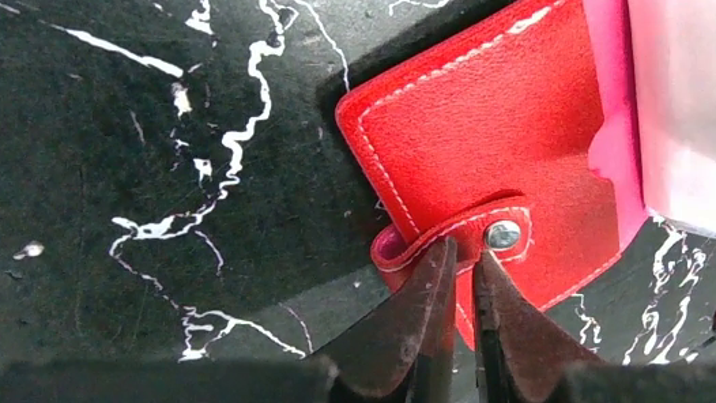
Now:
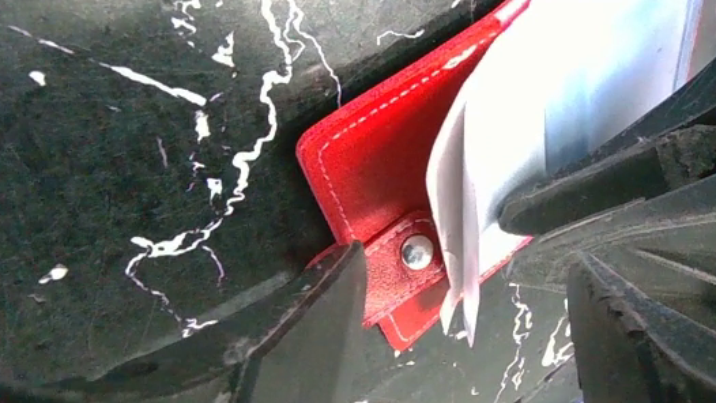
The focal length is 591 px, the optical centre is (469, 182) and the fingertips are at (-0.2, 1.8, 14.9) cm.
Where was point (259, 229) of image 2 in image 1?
[260, 216]
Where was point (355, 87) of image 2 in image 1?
[366, 63]
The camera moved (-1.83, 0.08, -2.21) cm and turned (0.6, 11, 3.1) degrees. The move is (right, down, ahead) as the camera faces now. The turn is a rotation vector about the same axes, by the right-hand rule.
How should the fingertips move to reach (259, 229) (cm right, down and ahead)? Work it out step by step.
In image 1: (260, 216)
Lens distortion: small
With the camera's turn undone = (260, 216) rotated by (-0.6, -11, -3.1) degrees = (124, 241)
Parallax in x = 124 - 259 = -135 px
Pixels from centre = 124 - 469 = -345 px
Depth = (focal length × move right - pixels from centre × move ahead) / parallax = (591 × (-1.83) - (-345) × (-2.21)) / (-135) = (-1081.53 - 762.45) / (-135) = -1843.98 / (-135) = 13.7 cm
Right of the camera = (x - centre x) × depth / focal length = (259 - 469) × 13.7 / 591 = -4.9 cm
Down from the camera = (y - centre y) × depth / focal length = (229 - 182) × 13.7 / 591 = 1.1 cm
From the fingertips = (right, down, depth) - fingertips = (-4.9, 1.1, 13.7) - (-0.2, 1.8, 14.9) = (-4.7, -0.7, -1.2) cm
Between the fingers? maybe
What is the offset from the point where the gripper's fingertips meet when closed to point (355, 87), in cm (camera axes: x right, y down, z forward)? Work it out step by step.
In image 1: (366, 63)
Lens distortion: small
With the camera's turn undone = (366, 63) rotated by (-0.6, -11, -3.1) degrees = (237, 72)
Parallax in x = 237 - 355 = -118 px
Pixels from centre = 237 - 469 = -232 px
Depth = (focal length × move right - pixels from centre × move ahead) / parallax = (591 × (-1.83) - (-232) × (-2.21)) / (-118) = (-1081.53 - 512.72) / (-118) = -1594.25 / (-118) = 13.5 cm
Right of the camera = (x - centre x) × depth / focal length = (355 - 469) × 13.5 / 591 = -2.6 cm
Down from the camera = (y - centre y) × depth / focal length = (87 - 182) × 13.5 / 591 = -2.2 cm
From the fingertips = (right, down, depth) - fingertips = (-2.6, -2.2, 13.5) - (-0.2, 1.8, 14.9) = (-2.4, -4.0, -1.4) cm
Between the fingers? no
